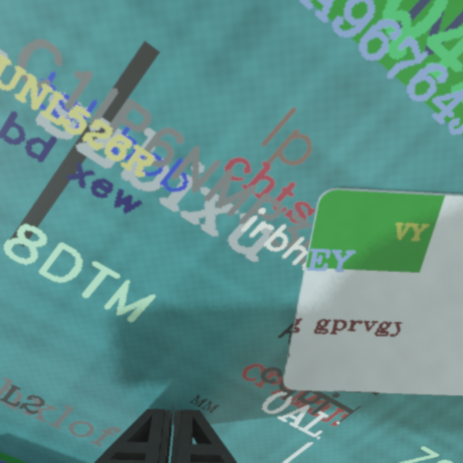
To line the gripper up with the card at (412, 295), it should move 0.052 m to the right and 0.038 m up.
